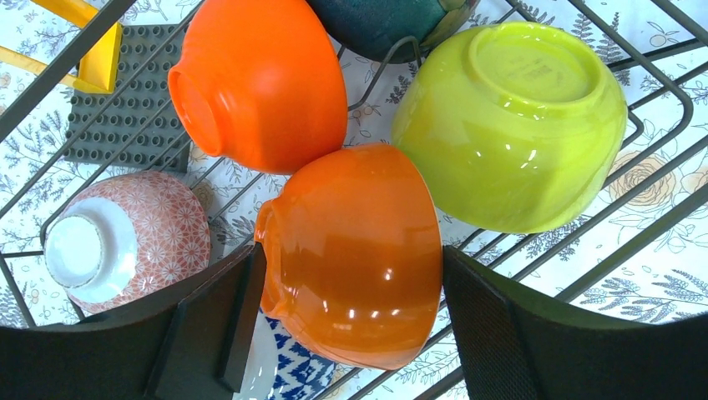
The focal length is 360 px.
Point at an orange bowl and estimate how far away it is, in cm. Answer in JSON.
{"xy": [347, 231], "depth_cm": 12.8}
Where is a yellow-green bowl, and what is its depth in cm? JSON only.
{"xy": [509, 120], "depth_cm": 14.3}
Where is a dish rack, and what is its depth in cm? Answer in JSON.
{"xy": [610, 264], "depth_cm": 12.6}
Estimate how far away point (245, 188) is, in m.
0.287
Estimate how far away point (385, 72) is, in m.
0.267
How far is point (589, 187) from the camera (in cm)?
15.6
